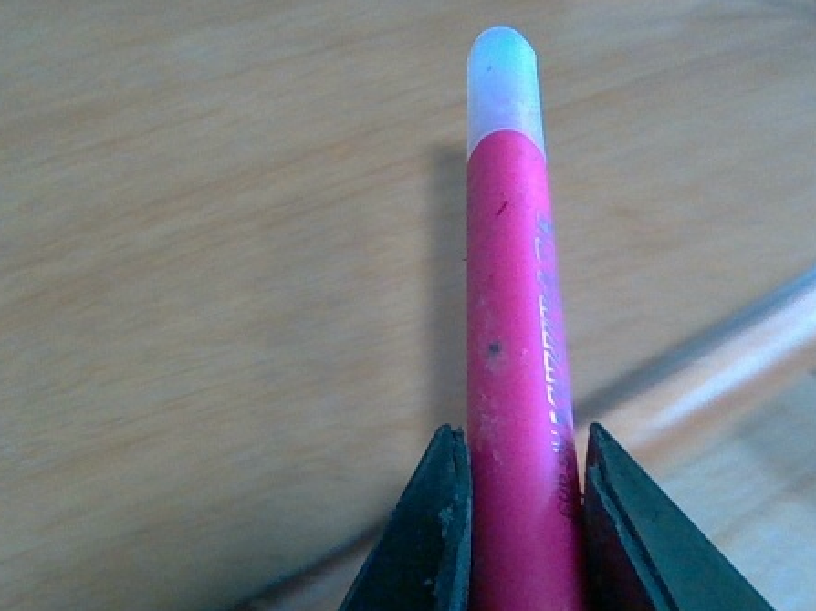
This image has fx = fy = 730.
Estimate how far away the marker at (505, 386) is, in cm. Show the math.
Real size ≈ 1.5 cm
Edges: (468, 388), (570, 384)
Size in the image = √((570 - 468)² + (388 - 384)²) = 102 px
Distance from the camera = focal length · real size / size in the image = 730 · 1.5 / 102 = 10.7 cm
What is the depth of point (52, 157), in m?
0.193
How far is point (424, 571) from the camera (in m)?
0.071
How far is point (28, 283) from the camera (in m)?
0.161
